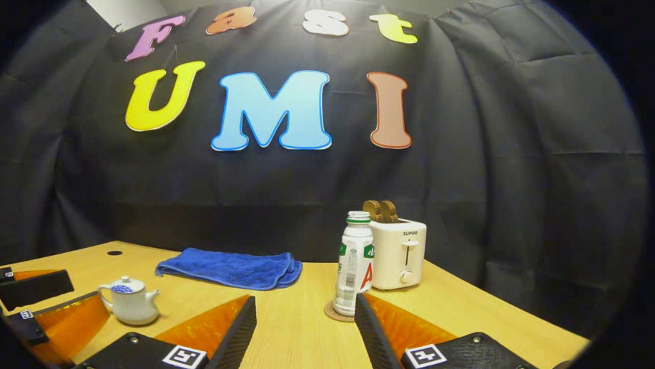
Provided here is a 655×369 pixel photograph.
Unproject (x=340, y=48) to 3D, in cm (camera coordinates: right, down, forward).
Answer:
(5.8, -55.5, 68.8)

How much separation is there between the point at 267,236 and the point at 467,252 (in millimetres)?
668

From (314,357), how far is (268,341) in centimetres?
7.5

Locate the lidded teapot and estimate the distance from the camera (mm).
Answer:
(130,299), 189 mm

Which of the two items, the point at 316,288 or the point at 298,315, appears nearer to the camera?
the point at 298,315

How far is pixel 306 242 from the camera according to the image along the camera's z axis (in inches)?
25.21

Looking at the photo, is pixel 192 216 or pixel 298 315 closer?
pixel 298 315

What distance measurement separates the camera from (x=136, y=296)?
7.92 inches

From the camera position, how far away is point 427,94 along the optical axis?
0.73m

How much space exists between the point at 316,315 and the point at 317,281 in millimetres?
159

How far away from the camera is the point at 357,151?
2.187ft

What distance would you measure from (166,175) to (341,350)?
68.9 centimetres

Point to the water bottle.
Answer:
(355, 264)

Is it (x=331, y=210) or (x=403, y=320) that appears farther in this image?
(x=331, y=210)

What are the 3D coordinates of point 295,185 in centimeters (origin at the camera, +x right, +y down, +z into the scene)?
(-8.8, 0.2, 63.0)

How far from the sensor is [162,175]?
579 millimetres

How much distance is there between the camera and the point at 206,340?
0.235 ft

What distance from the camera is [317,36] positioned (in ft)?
2.23

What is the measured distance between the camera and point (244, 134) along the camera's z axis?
1.985 feet

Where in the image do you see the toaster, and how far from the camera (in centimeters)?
[397, 254], 43.2 centimeters
